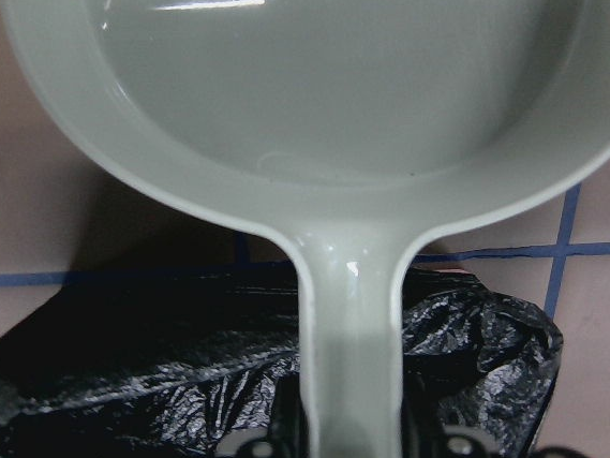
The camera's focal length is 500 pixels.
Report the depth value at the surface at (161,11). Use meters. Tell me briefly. About 0.185 m from the camera.
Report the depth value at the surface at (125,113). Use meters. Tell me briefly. About 0.182 m from the camera.
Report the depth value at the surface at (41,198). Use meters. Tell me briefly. About 0.328 m from the camera.
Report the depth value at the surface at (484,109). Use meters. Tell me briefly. About 0.194 m from the camera.
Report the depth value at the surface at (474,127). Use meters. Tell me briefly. About 0.194 m from the camera.
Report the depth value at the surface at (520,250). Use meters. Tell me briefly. About 0.358 m from the camera.
